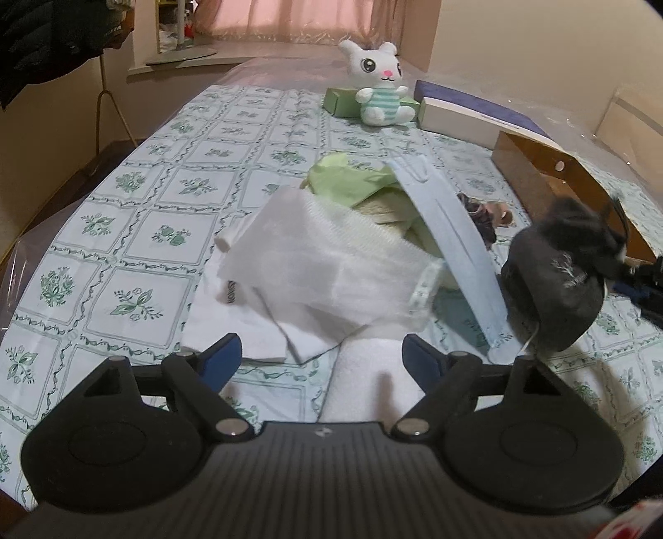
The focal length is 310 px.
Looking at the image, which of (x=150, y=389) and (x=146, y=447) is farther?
(x=150, y=389)

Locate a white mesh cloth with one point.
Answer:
(332, 265)

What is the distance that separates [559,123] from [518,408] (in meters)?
1.632

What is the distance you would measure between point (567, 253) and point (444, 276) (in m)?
0.116

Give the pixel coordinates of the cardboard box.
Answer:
[550,183]

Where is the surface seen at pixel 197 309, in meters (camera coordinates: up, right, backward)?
(-0.035, -0.096, -0.222)

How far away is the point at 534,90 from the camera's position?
3.799ft

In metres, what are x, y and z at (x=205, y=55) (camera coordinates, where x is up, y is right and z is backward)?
(1.015, -0.575, -1.182)

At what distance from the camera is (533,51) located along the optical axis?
1.007 meters

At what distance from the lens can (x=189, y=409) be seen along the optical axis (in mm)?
68

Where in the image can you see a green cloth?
(352,178)

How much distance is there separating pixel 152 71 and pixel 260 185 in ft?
4.599

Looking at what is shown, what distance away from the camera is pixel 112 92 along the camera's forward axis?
1.093 m

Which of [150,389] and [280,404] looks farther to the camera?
[280,404]

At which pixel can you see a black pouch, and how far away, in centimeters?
[555, 281], 19.8 centimeters

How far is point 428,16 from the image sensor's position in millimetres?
1097

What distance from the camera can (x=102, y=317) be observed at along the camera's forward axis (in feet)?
0.673

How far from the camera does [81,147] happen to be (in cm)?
106.5

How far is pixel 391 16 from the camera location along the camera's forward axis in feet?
4.836

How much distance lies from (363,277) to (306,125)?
1.289 feet

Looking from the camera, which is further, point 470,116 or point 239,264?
point 470,116

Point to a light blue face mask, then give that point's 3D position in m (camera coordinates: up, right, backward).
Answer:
(456, 245), at (0.015, 0.109, -0.237)

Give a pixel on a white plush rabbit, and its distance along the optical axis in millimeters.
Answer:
(380, 87), 500 millimeters
